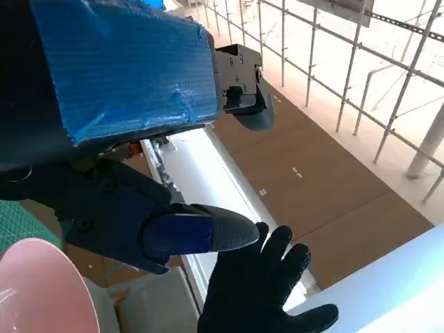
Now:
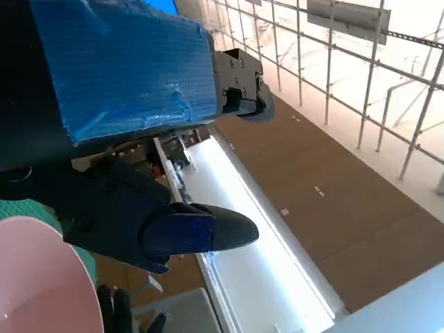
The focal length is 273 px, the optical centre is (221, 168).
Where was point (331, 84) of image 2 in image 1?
[313, 65]
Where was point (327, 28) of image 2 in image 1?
[313, 7]
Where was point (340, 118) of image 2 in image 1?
[320, 101]
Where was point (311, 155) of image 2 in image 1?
[291, 137]
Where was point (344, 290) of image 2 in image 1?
[316, 267]
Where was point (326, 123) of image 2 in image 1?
[307, 105]
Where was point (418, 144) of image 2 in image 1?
[393, 129]
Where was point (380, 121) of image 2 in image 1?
[359, 105]
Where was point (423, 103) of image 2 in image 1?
[401, 88]
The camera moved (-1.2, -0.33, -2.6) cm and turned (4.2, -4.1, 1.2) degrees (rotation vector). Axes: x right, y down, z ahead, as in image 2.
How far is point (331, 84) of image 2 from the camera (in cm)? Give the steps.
In image 1: (313, 65)
Lens distortion: small
Without the rotation = (313, 65) rotated by (-4.2, 4.1, -1.2) degrees = (331, 83)
Parallax in y = 83 - 84 = -1 px, too small to triangulate
Depth ≈ 313.9 cm
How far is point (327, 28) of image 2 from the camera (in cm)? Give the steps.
In image 1: (313, 7)
Lens distortion: small
Without the rotation = (313, 7) rotated by (-4.2, 4.1, -1.2) degrees = (328, 27)
Parallax in x = 328 - 327 = 1 px, too small to triangulate
Depth ≈ 300.2 cm
